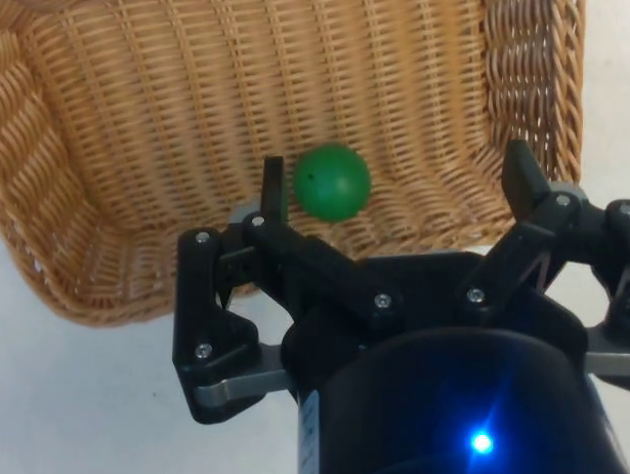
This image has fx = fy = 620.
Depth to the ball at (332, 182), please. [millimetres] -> It's roughly 344 millimetres from the lens.
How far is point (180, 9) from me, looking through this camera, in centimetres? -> Close to 33 centimetres.
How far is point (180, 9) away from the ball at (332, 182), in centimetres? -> Roughly 12 centimetres in a straight line.
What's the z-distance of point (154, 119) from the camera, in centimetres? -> Looks like 35 centimetres.
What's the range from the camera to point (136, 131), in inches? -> About 14 inches from the camera.
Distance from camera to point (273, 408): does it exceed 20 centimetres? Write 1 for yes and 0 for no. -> 1
